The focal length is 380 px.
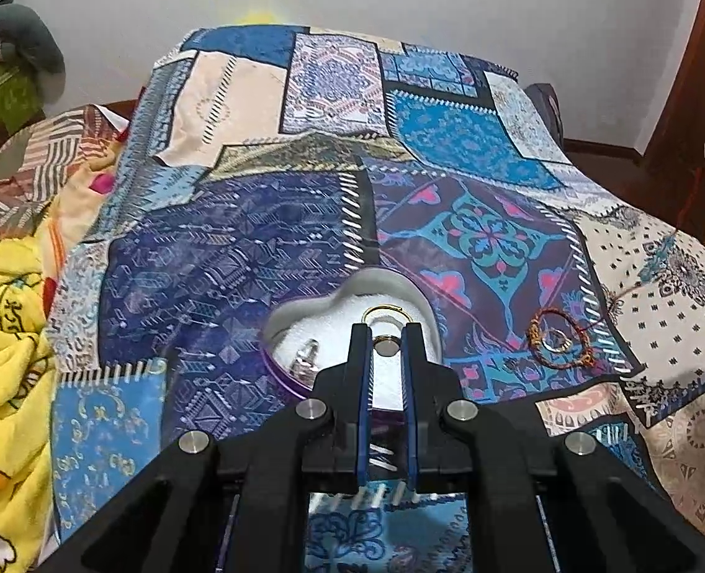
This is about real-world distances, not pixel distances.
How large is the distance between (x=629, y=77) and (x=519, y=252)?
1965 millimetres

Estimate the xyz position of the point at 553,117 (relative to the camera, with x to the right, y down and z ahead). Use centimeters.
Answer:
(83.2, -69.3, 131.5)

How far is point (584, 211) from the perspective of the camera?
0.377 meters

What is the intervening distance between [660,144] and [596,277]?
204.5 cm

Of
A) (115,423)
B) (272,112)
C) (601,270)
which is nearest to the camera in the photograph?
(115,423)

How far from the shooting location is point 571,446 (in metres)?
0.065

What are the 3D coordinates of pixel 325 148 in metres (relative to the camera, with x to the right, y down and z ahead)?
(-0.032, -0.153, 0.406)

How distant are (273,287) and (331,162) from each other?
15.2cm

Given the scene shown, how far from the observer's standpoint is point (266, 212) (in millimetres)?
286

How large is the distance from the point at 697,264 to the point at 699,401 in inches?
7.56

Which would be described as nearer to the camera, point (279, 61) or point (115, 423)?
point (115, 423)

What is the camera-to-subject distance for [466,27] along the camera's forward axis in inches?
47.01

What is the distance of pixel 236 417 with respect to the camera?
193mm

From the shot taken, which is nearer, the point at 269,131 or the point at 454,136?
the point at 269,131

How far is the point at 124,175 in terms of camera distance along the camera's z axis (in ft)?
1.389

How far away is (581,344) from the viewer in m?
0.261

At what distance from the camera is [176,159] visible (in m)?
0.410
